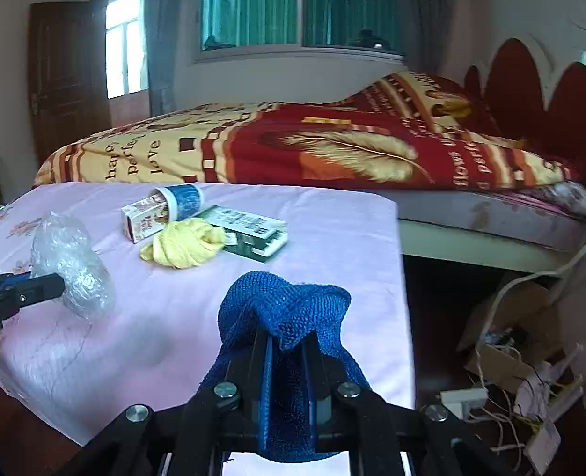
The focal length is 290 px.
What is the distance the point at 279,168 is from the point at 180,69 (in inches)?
76.41

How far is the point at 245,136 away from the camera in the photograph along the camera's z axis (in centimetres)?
66.6

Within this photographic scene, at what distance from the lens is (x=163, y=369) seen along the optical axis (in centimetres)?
21.5

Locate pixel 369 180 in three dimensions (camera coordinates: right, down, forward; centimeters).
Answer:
(16.0, -12.3, 58.4)

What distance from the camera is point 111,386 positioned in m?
0.191

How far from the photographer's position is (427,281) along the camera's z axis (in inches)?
39.97

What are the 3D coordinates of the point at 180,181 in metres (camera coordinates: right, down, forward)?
(-0.278, -0.145, 0.670)

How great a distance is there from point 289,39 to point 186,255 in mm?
2030

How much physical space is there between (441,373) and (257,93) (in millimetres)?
1995

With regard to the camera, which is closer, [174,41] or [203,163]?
[203,163]

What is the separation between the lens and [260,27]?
1.719m

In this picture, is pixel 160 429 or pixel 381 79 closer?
pixel 160 429

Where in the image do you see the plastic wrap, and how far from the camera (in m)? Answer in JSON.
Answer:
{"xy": [69, 265], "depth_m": 0.163}

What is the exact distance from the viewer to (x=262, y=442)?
59 millimetres

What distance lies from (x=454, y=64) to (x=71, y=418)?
2322 mm

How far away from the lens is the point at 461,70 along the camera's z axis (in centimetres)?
148.1

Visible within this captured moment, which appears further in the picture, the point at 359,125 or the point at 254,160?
the point at 359,125

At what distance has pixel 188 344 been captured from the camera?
9.53 inches
